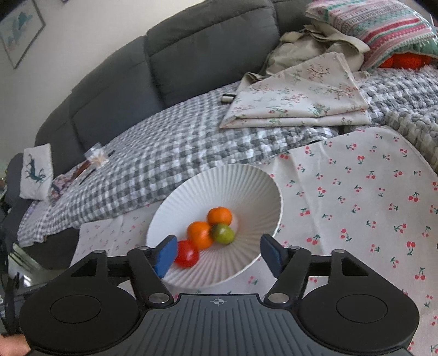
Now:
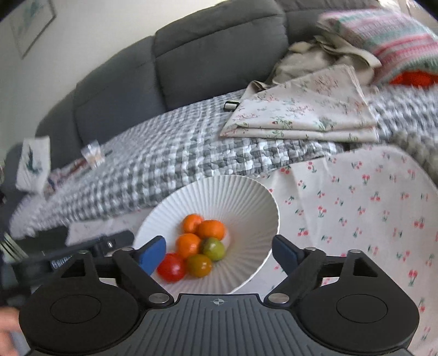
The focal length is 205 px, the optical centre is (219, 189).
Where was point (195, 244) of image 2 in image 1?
[206, 230]
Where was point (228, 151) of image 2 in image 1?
[229, 142]
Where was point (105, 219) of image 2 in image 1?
[114, 217]
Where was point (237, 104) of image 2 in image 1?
[234, 96]
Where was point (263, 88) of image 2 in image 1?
[258, 79]
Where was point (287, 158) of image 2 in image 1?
[285, 144]
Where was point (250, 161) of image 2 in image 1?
[251, 150]
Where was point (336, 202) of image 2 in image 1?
[333, 182]
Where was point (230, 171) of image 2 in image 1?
[233, 160]
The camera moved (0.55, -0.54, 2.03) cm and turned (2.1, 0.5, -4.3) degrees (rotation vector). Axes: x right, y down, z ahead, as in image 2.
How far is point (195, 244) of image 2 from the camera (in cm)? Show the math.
Same point in image 1: (206, 230)
Lens distortion: small
With the camera's turn undone = (206, 230) rotated by (-2.1, -0.5, 4.3) degrees = (201, 237)
Shift in y = 237 - 244 = -7 px, too small to triangulate
Depth: about 24.9 cm
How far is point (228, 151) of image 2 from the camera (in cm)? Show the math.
Same point in image 1: (229, 142)
Lens distortion: small
With the camera's turn undone = (229, 142) rotated by (-2.1, -0.5, 4.3) degrees = (230, 151)
Shift in x = 230 - 228 = 2 px, too small to triangulate
Depth: about 37.2 cm
